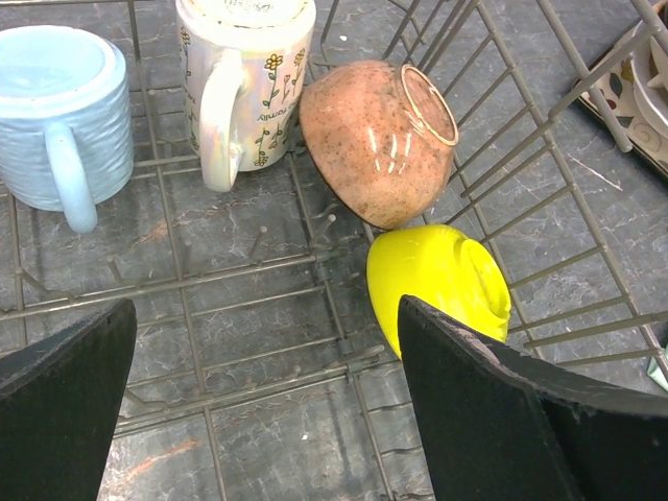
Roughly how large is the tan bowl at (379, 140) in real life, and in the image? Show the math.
True size ≈ 11.5 cm
Opposite edges: (336, 69), (430, 206)
Apparent size = √((430 - 336)² + (206 - 69)²) = 166 px
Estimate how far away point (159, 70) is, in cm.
42.7
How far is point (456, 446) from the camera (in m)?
0.102
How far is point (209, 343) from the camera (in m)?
0.353
